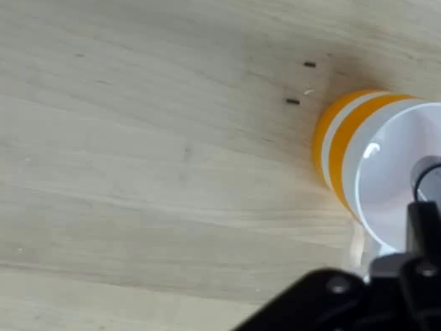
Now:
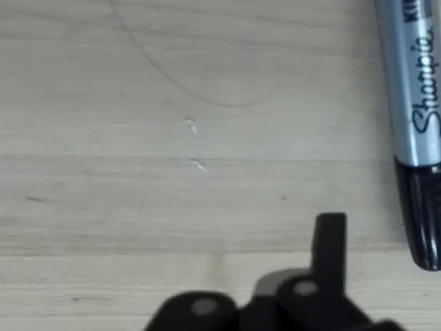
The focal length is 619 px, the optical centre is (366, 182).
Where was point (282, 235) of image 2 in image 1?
out of view
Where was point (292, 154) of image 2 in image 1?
out of view
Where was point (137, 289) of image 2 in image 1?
out of view
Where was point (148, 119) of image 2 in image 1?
out of view
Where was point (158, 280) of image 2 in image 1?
out of view
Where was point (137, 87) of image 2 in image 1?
out of view
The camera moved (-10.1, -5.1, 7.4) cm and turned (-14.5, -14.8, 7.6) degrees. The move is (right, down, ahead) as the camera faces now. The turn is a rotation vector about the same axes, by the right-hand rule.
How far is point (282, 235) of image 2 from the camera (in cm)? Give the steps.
Match in image 1: out of view, so can't triangulate
Estimated depth ≈ 25.3 cm
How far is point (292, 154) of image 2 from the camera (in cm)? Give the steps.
Match in image 1: out of view, so can't triangulate
Estimated depth ≈ 23.8 cm
